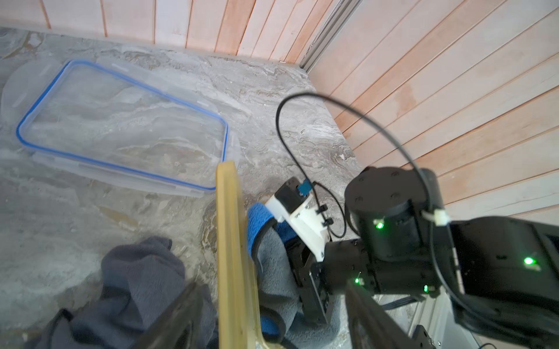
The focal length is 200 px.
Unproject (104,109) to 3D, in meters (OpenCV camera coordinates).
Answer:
(-0.240, -0.092, 0.276)

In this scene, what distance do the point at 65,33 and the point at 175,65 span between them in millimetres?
148

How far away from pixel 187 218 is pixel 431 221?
27.3cm

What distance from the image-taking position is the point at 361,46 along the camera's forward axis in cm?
56.5

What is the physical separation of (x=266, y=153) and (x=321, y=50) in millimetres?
438

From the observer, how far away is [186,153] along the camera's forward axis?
0.315 metres

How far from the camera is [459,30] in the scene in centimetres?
43.6

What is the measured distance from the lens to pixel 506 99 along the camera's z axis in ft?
1.377

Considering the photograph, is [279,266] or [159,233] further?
[159,233]

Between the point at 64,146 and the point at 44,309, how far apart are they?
0.542 ft

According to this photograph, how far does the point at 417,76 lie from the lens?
1.659 feet

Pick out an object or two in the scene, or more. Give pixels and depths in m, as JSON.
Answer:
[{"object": "blue cloth", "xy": [260, 217], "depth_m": 0.218}]

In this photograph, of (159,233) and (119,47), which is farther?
(119,47)

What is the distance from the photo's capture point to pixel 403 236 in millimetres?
152

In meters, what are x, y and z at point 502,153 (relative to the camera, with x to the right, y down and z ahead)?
(0.521, -0.054, 0.446)

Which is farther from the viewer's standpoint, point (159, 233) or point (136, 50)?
point (136, 50)

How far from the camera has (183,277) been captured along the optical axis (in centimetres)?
21.4

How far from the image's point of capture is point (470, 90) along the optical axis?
450 millimetres
